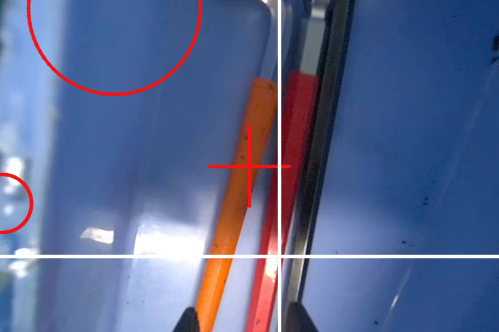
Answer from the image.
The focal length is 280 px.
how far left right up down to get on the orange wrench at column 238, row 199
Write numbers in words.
Three millimetres right, twenty-five millimetres up

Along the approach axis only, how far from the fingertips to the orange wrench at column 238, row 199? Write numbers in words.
Thirty-six millimetres

